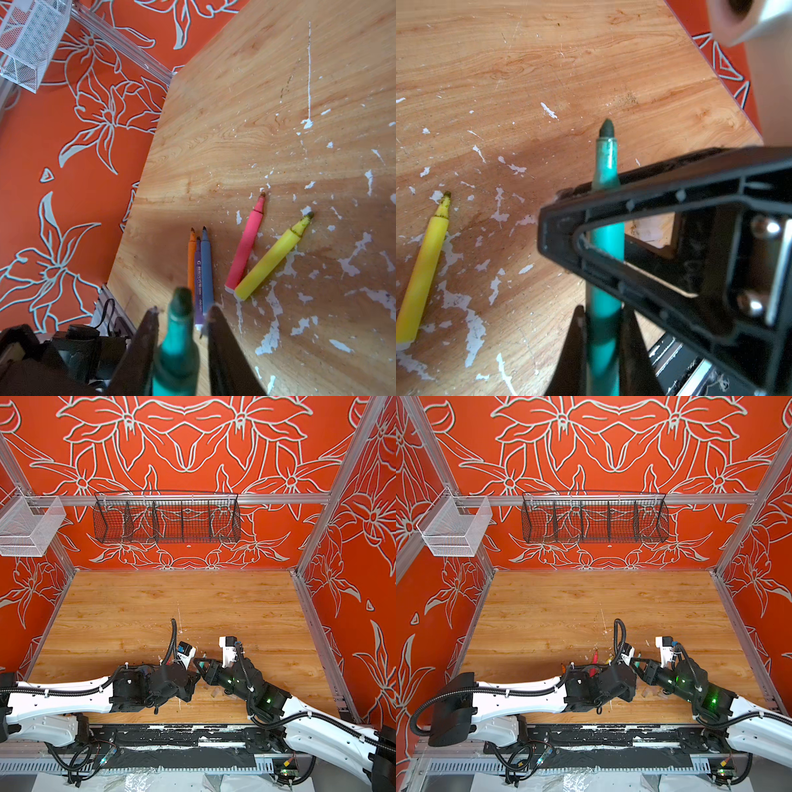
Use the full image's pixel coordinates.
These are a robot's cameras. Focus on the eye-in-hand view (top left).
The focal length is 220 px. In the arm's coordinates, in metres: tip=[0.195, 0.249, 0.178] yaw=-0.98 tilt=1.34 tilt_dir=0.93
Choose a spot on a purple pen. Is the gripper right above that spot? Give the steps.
Purple pen: at (199, 271)
Spot straight below the gripper: (359, 346)
Error right in the picture ≈ -0.164 m
Error up in the picture ≈ 0.103 m
Picture right, in the arm's axes = (cos(yaw), sin(yaw)) = (cos(-0.98), sin(-0.98)) = (0.557, -0.830)
Picture up, in the arm's axes = (-sin(yaw), cos(yaw)) = (0.830, 0.557)
Move = error right · picture right + error up · picture up = -0.164 · (0.557, -0.830) + 0.103 · (0.830, 0.557) = (-0.006, 0.193) m
Target = tip + move = (0.195, 0.249) + (-0.006, 0.193) = (0.189, 0.442) m
Distance to move = √((-0.006)² + 0.193²) = 0.193 m
Lined up (within 0.02 m)? 0.193 ≥ 0.02, so no
